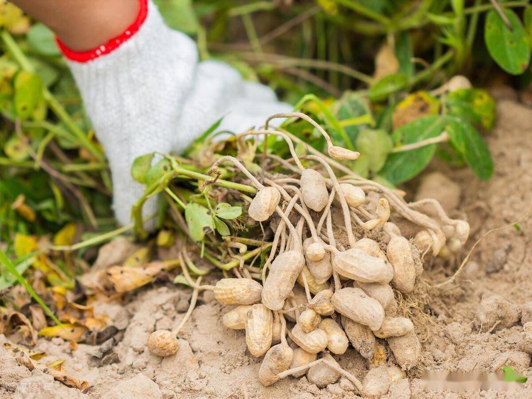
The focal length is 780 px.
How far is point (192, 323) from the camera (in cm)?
47.7
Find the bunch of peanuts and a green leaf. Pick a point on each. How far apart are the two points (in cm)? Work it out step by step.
Bunch of peanuts: at (331, 270), depth ~ 43.8 cm
Green leaf: at (412, 157), depth ~ 55.2 cm
Gap in the image plane ~ 9.6 cm
Depth gap = 55.2 - 43.8 = 11.4 cm
Total distance = sqrt(gap in the image plane**2 + depth gap**2) = sqrt(9.6**2 + 11.4**2) = 14.9 cm
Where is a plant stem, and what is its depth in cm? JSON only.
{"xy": [422, 143], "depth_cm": 54.8}
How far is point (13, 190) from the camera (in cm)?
60.3
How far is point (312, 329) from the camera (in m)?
0.429
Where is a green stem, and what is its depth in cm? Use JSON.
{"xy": [244, 257], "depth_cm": 47.2}
